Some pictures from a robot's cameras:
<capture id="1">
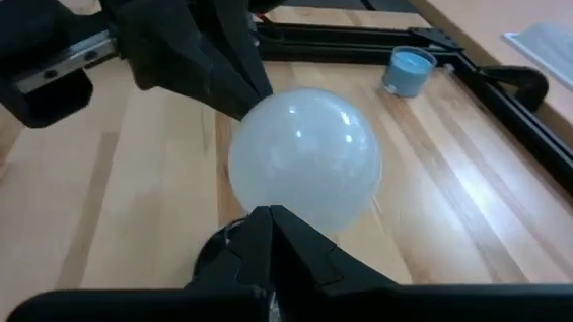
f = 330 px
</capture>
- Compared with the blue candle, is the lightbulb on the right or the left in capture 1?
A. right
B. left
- B
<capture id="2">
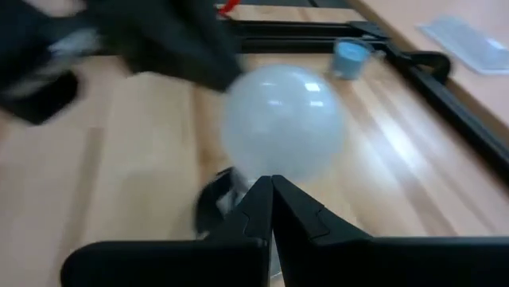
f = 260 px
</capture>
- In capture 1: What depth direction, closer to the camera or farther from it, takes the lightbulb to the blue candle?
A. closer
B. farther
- B
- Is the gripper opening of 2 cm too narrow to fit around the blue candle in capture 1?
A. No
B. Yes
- B
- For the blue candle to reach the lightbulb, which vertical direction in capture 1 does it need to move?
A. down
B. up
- A
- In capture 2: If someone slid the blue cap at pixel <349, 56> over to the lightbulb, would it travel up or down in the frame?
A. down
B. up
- A
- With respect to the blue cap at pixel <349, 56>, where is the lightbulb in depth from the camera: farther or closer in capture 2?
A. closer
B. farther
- A
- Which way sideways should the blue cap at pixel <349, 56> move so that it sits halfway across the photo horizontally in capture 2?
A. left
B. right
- A
